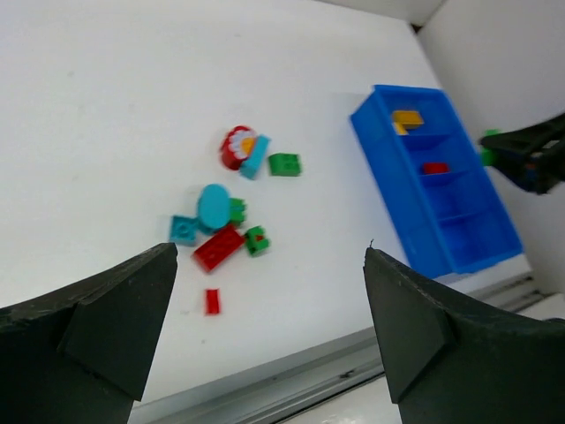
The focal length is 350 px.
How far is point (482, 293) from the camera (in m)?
0.644
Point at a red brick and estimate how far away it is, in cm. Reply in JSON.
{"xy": [219, 246], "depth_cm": 44.1}
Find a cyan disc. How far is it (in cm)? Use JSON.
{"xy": [213, 206], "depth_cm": 44.5}
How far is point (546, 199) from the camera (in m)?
0.724
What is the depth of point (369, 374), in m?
0.482
